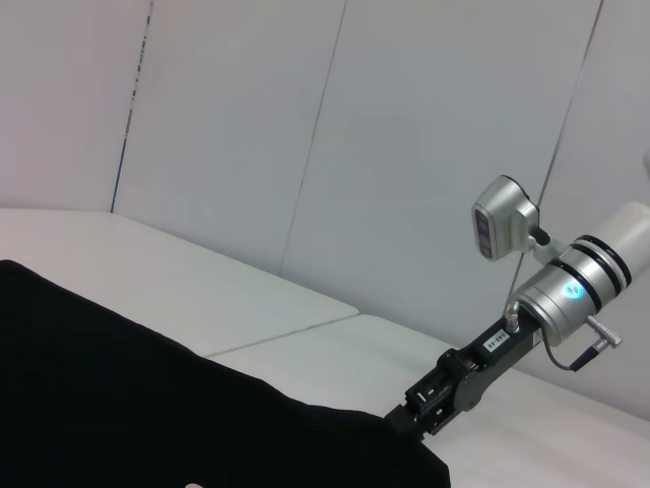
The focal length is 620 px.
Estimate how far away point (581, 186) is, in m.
0.801
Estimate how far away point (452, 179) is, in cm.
86.9
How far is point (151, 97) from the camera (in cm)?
107.6
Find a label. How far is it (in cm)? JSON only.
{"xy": [500, 338], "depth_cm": 52.3}
